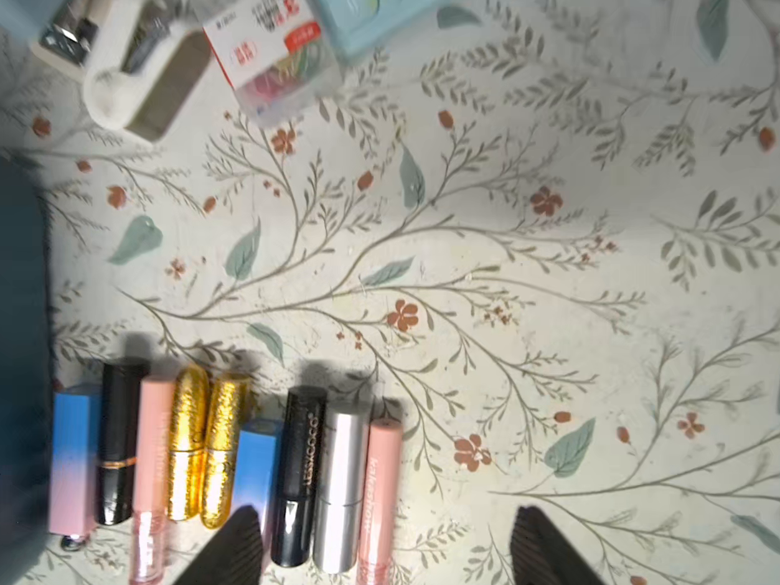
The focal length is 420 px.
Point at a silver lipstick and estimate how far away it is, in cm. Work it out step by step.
Pixel: (346, 418)
Edges: (317, 486), (362, 490)
Apparent span = sqrt((362 - 317)**2 + (490 - 486)**2) = 45 px
Real span ~ 2.2 cm
Depth = focal length * real span / apparent span = 420 * 2.2 / 45 = 20.5 cm
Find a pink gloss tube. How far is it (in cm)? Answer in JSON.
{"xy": [147, 569], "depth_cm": 22.1}
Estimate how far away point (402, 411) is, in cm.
22.4
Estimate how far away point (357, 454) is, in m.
0.21
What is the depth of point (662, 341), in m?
0.21
